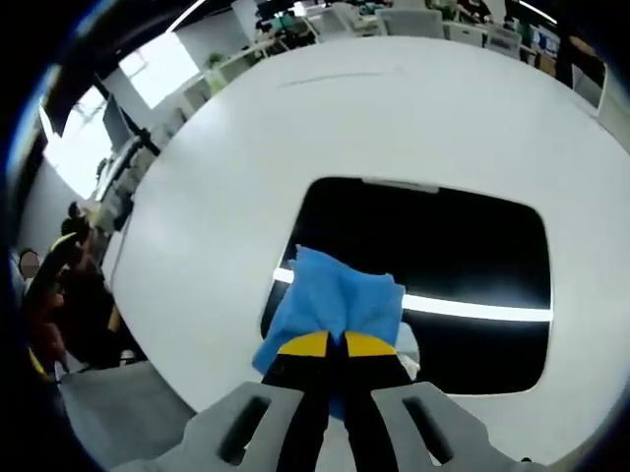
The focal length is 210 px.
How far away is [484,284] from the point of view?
11.2cm

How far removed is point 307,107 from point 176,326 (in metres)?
0.360

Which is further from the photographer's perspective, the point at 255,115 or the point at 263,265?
the point at 255,115

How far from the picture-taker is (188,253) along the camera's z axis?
21.4cm

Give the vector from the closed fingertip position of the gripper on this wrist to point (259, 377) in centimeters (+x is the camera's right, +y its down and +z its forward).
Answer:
(-6.4, 5.2, 0.4)

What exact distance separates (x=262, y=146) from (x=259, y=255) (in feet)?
0.571

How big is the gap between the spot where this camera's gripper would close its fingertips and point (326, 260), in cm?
4.5

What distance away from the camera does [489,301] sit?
10.6 cm

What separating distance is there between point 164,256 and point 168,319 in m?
0.096

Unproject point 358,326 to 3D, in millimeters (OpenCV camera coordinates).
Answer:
(18, 48, 107)

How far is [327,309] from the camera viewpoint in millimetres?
115

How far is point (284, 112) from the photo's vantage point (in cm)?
30.0

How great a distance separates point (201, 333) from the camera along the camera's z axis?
16.2 cm

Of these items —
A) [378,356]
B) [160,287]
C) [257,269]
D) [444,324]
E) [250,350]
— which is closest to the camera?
[378,356]

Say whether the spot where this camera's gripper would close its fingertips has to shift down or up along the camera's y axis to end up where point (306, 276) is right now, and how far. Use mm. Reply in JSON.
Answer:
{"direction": "up", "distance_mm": 33}

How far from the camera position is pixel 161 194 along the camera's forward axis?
323mm

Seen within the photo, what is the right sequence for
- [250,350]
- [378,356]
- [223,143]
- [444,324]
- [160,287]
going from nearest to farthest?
[378,356] → [444,324] → [250,350] → [160,287] → [223,143]

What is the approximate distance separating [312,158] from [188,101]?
4451 millimetres

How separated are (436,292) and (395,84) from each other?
34.0cm

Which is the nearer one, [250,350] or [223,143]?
[250,350]

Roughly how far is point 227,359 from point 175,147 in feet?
1.976

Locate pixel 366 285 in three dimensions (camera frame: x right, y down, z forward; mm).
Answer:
(23, 26, 117)

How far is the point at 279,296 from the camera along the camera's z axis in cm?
15.3

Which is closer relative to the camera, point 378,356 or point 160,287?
point 378,356

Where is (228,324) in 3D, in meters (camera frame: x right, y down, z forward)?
(-0.087, 0.074, 0.159)

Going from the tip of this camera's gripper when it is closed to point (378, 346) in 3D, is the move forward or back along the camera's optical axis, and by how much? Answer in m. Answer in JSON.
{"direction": "back", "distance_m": 0.039}

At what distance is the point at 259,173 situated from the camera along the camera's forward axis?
0.235 m
